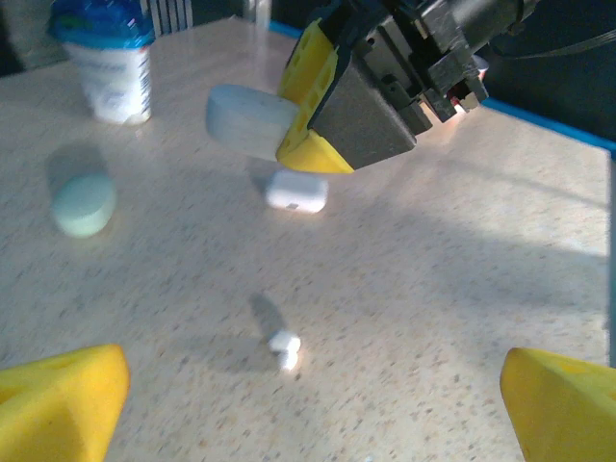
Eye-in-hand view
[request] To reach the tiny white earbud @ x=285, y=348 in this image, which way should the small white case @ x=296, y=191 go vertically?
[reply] down
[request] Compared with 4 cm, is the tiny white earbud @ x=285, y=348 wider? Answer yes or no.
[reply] no
